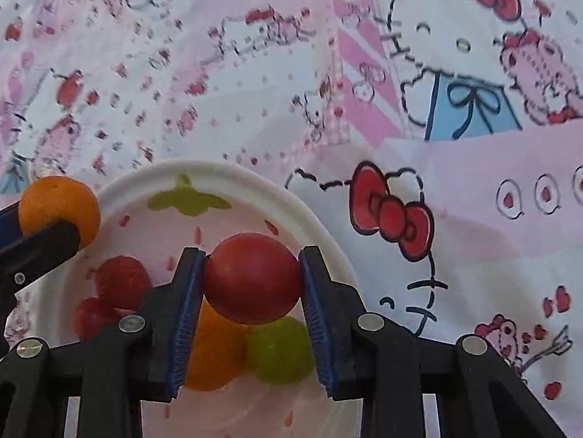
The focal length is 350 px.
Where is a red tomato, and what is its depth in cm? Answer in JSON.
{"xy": [253, 276], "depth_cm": 10.3}
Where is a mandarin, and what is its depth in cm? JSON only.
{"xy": [57, 208], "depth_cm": 14.6}
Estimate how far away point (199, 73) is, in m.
0.226
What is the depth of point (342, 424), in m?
0.113
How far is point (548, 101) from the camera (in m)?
0.127
